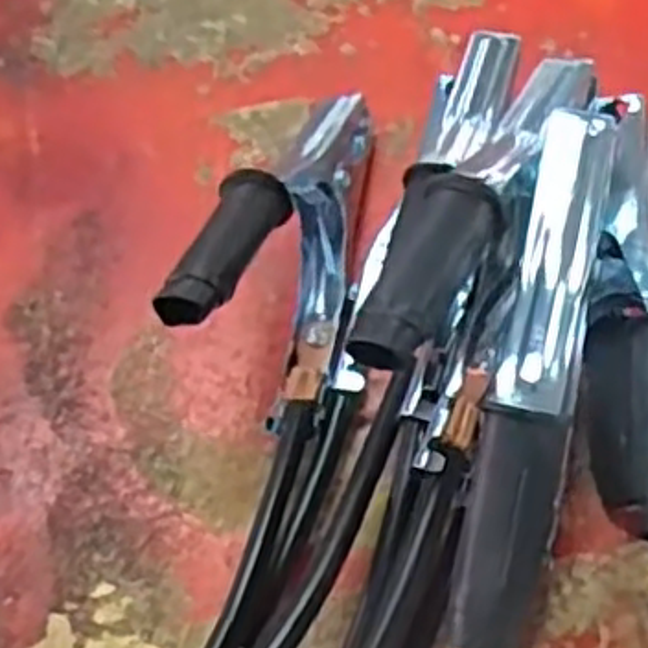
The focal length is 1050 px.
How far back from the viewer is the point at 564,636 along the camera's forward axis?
32.3cm

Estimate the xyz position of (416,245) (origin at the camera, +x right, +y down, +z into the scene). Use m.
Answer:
(0.025, -0.021, 0.278)

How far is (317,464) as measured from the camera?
345 mm

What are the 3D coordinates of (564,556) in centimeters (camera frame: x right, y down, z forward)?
(7.9, 7.6, 33.7)

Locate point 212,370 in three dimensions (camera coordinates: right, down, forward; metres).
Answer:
(-0.039, 0.017, 0.378)

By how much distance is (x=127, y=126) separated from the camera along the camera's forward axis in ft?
1.43

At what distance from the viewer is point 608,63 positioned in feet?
1.42

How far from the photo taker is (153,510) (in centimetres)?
35.6

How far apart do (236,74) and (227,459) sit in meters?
0.17

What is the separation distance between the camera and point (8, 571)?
352 millimetres

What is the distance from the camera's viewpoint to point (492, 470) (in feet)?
0.84

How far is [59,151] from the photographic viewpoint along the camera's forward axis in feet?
1.42

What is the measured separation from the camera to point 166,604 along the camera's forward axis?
342 mm

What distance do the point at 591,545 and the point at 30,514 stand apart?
0.612ft

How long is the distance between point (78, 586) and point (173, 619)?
0.03 meters
